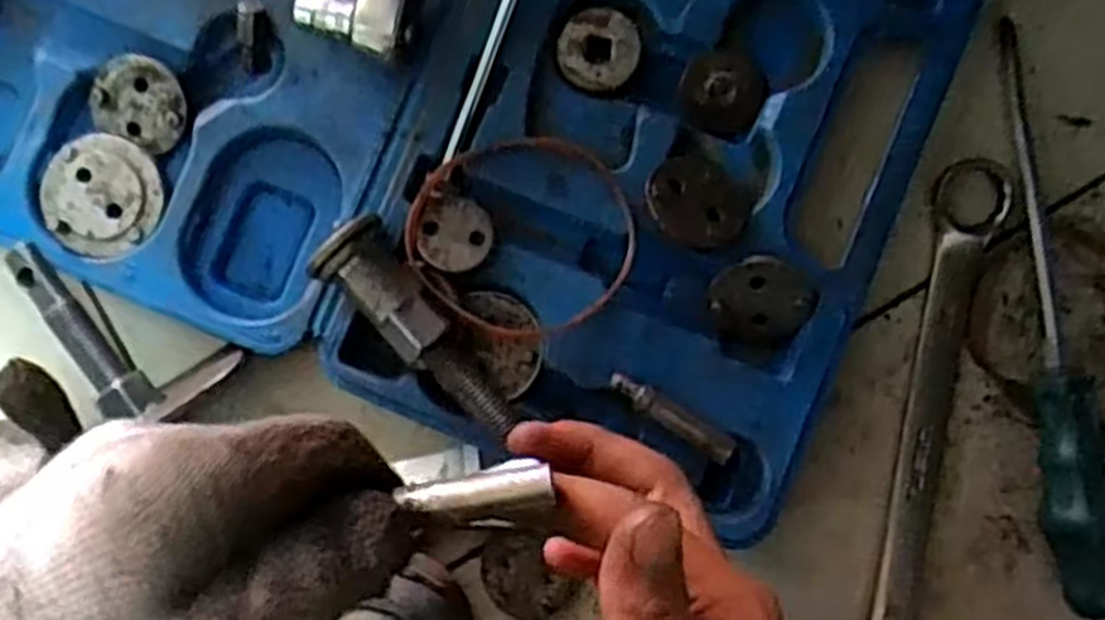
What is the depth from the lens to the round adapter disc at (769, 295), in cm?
39.5
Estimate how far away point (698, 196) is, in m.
0.383
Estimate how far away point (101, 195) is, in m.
0.402
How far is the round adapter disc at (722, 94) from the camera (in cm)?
40.5
